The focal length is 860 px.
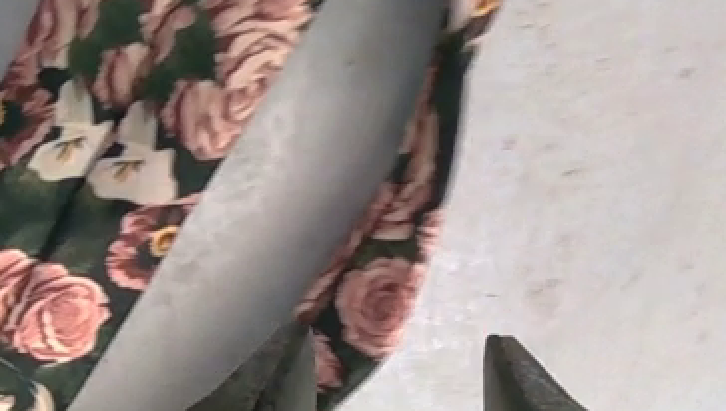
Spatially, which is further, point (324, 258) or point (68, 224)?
point (324, 258)

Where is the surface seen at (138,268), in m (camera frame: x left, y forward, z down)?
(0.038, 0.147, 0.011)

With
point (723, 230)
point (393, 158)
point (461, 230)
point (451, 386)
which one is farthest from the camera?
point (723, 230)

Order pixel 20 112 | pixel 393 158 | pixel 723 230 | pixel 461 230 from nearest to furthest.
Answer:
pixel 20 112
pixel 393 158
pixel 461 230
pixel 723 230

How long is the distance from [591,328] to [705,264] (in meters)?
0.051

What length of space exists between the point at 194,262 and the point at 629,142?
0.412ft

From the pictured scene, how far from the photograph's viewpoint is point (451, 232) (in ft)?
0.713

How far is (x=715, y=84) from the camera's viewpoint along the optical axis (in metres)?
0.243

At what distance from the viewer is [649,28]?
8.61 inches

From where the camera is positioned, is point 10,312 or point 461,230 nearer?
point 10,312

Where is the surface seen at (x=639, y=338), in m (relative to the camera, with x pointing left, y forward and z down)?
(-0.095, 0.288, 0.046)

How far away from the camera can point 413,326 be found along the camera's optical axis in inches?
8.89

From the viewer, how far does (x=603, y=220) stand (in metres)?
0.247

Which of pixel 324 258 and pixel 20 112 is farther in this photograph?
pixel 324 258

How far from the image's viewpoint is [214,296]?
7.42 inches

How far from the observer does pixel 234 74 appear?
0.456ft

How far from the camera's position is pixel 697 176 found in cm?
26.0

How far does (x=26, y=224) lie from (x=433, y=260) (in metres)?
0.109

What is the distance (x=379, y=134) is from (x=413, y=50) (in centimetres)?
2.0

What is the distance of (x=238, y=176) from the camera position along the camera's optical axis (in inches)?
6.99

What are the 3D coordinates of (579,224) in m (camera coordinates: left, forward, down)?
(-0.062, 0.242, 0.006)

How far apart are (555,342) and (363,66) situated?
12.5 cm

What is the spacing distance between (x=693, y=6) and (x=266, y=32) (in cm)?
13.6
